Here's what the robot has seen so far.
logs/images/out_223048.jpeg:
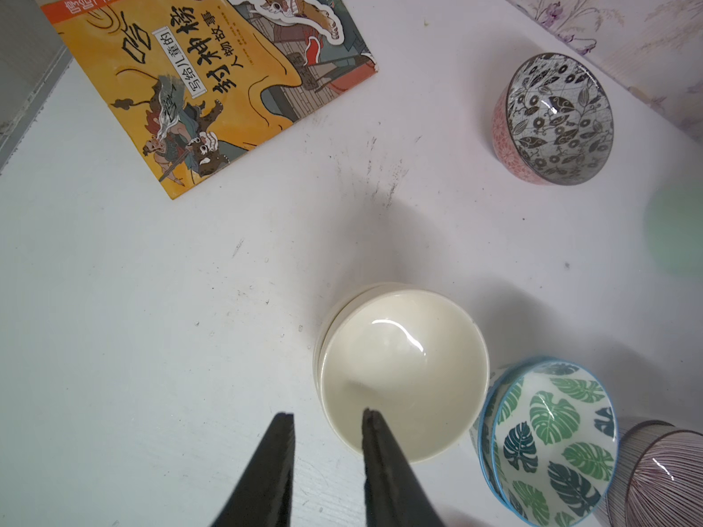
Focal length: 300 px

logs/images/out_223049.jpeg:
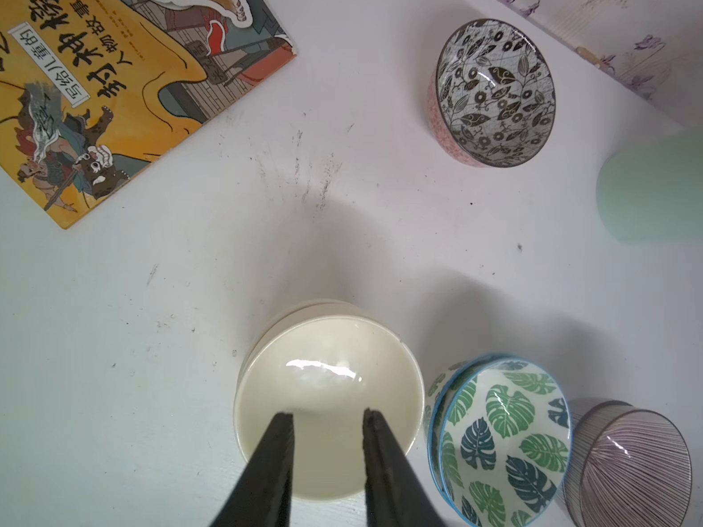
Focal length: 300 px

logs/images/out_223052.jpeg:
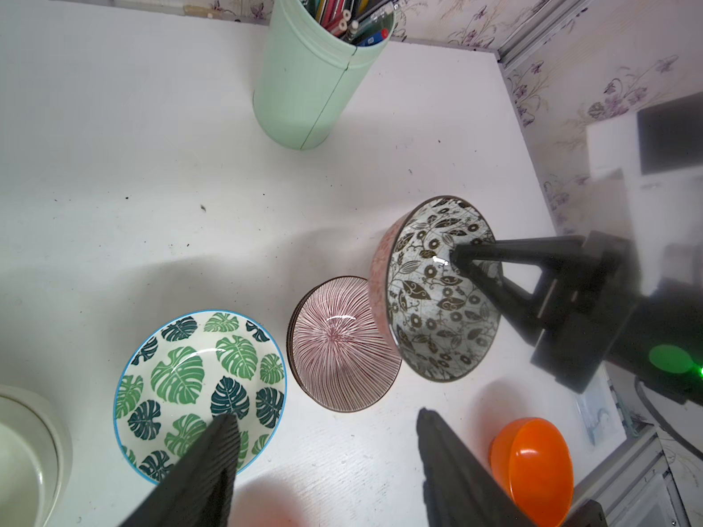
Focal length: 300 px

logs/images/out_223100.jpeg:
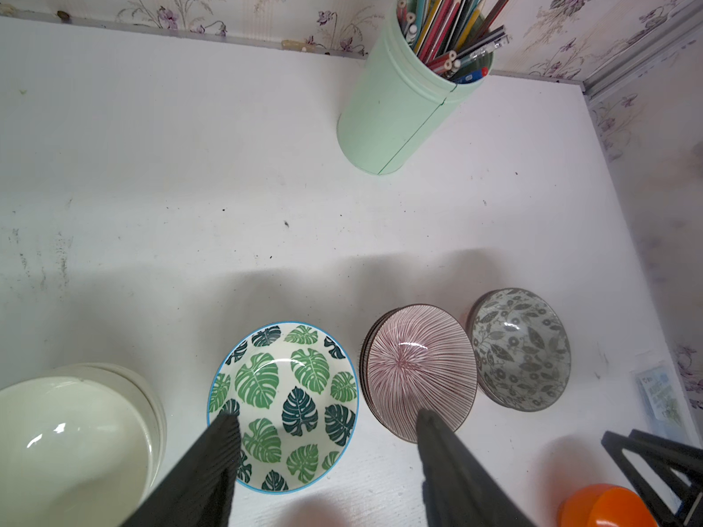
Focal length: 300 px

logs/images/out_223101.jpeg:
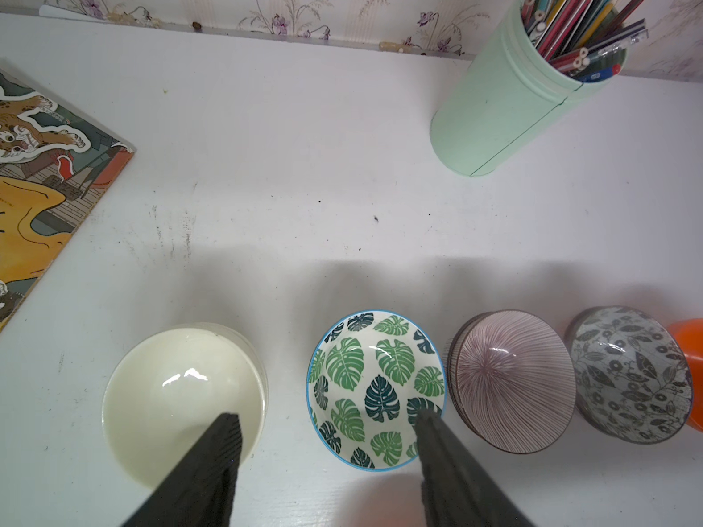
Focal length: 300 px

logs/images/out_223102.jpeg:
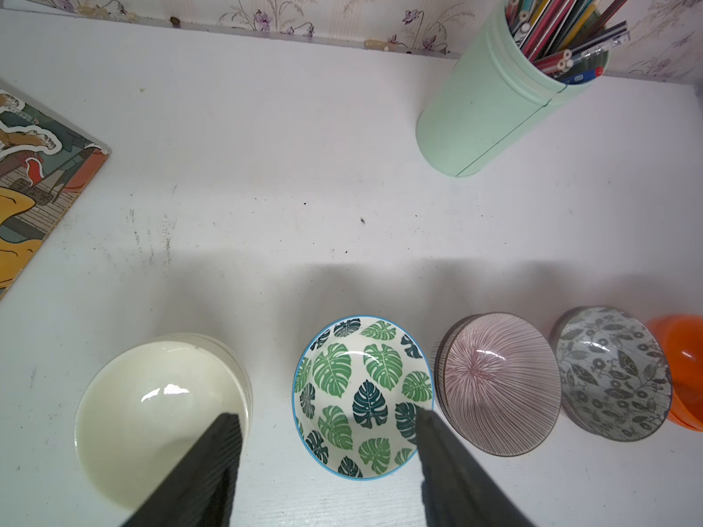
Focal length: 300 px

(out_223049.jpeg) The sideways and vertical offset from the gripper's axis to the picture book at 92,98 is 6.9 in to the left and 3.4 in up.
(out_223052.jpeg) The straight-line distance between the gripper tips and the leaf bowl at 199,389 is 8.5 in.
